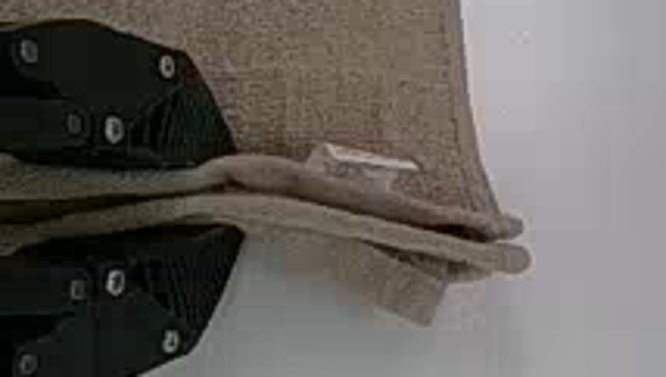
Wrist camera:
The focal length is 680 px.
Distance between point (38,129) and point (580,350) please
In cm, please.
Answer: roughly 19.3 cm
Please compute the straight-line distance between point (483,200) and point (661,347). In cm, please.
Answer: roughly 9.6 cm
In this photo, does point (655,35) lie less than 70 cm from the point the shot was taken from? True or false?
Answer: true
